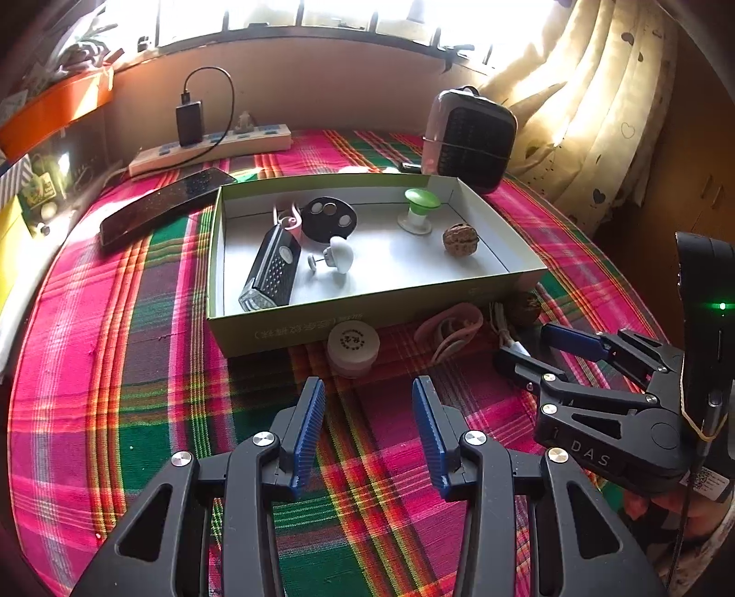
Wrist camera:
The z-distance from the camera to the point at (244, 425) is 12 cm.
The point at (222, 288) sits 16 cm from the camera.
As the crow flies, the point at (294, 258) to the point at (244, 425) is 11 cm.
The scene depth at the point at (294, 258) is 18 cm.
In the real scene, the point at (222, 288) and the point at (542, 402) are separated by 19 cm, point to point.
The estimated depth of the point at (177, 226) from the camera is 21 cm.
